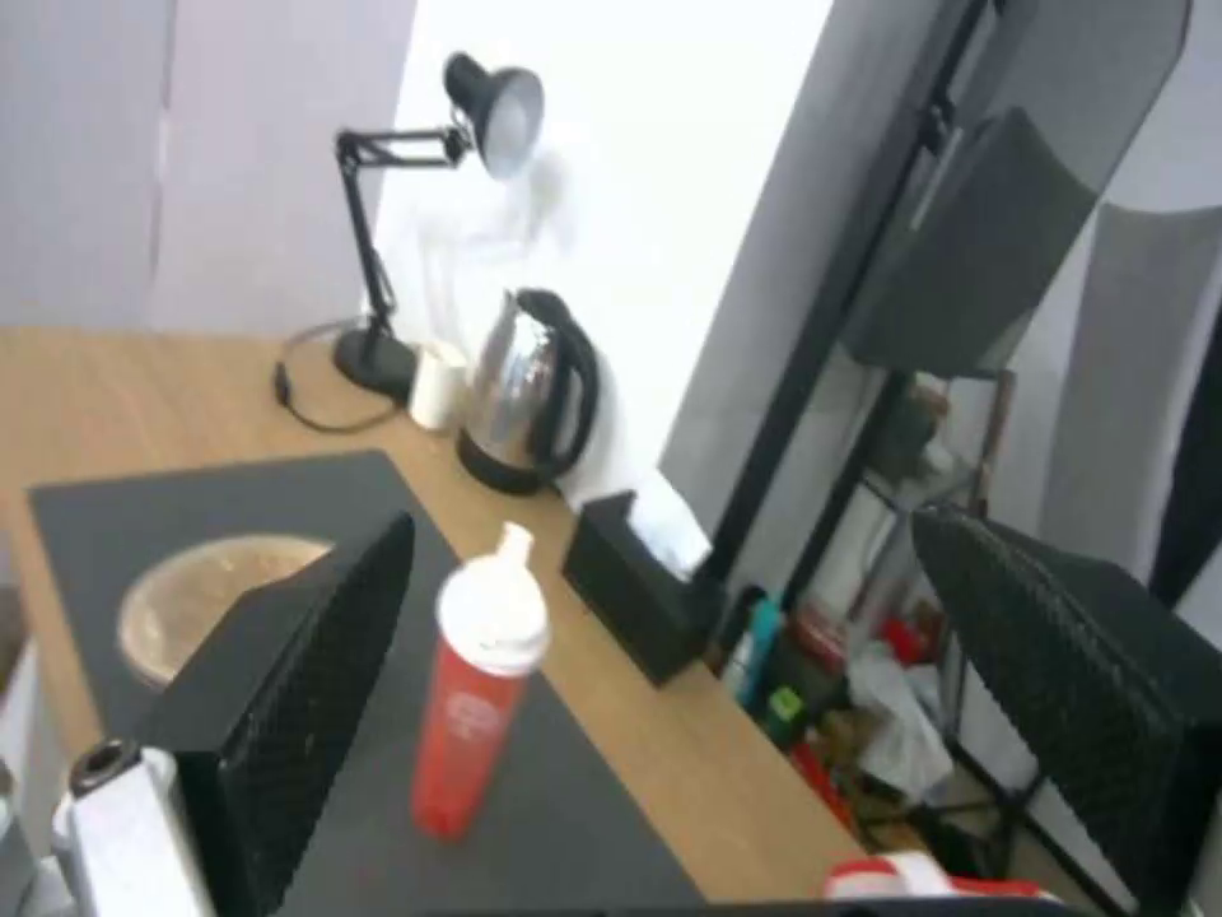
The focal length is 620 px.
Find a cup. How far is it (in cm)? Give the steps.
Location: (439, 383)
Opposite edges: (414, 382), (464, 390)
Apparent span = √((464 - 414)² + (390 - 382)²) = 51 px
Real span ≈ 8.1 cm
Distance from the camera = focal length · real span / apparent span = 620 · 8.1 / 51 = 98.5 cm
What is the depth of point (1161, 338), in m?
1.247
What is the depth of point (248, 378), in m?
0.910
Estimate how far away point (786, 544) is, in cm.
141.6
